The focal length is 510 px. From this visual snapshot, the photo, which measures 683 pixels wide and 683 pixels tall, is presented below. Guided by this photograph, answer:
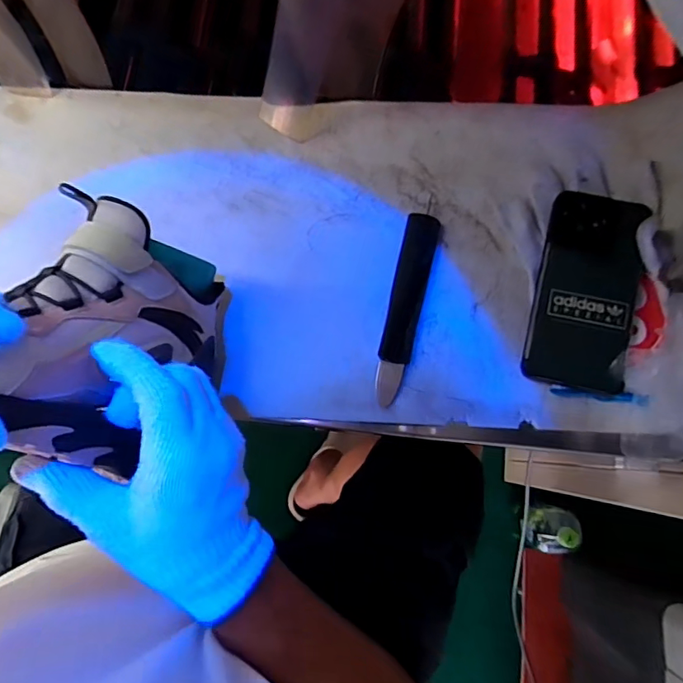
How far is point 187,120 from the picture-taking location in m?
0.483

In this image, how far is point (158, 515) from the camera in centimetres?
28.2

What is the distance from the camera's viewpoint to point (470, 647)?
1.032 metres

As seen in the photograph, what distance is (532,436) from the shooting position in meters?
0.525

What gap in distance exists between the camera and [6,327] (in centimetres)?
26.7

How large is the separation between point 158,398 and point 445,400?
23.7 centimetres

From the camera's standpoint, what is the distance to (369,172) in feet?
1.530

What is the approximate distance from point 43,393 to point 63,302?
0.062 m

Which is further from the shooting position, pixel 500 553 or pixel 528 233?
pixel 500 553

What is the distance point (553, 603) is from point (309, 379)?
2.481ft

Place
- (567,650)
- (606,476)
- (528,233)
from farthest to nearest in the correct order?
1. (567,650)
2. (606,476)
3. (528,233)

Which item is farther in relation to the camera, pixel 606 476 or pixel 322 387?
pixel 606 476

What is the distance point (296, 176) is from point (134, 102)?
179mm

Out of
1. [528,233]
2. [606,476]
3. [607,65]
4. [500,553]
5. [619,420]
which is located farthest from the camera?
[500,553]

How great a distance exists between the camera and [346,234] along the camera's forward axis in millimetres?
456

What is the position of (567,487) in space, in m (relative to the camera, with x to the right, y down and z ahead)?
(0.307, 0.199, 0.696)

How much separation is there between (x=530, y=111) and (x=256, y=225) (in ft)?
0.909

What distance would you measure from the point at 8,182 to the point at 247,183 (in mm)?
226

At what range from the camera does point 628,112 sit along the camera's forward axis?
0.457 m

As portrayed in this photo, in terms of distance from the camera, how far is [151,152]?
18.73 inches

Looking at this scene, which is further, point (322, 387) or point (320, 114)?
point (320, 114)

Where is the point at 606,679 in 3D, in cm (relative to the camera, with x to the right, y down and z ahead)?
(38.9, 49.5, 75.0)

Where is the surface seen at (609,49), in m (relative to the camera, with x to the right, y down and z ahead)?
(0.365, -0.397, 0.695)
